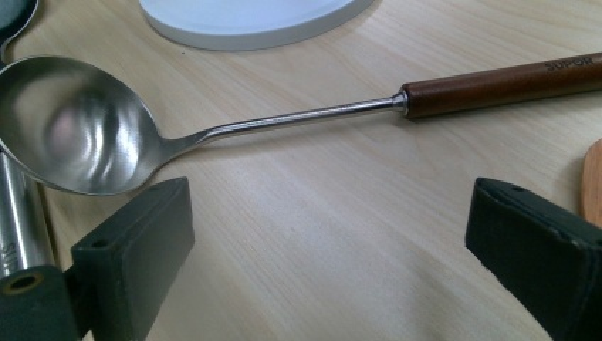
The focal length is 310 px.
(1) Checking: how far is the brown wooden handle at (496, 84) from my camera right now?
Solution: 14.8 cm
(2) I need the actual distance from the brown wooden handle at (496, 84) to point (524, 47), not the on-screen one.
Solution: 5.5 cm
(3) Would you say point (469, 181) sits under 30 cm away from the camera? (yes/no)
Solution: yes
(4) Find the depth of point (524, 47).
Solution: 17.8 cm
(5) Let me know the depth of point (457, 290).
Solution: 11.7 cm
(6) How far is point (280, 195) to point (347, 215)?
Solution: 3.2 cm
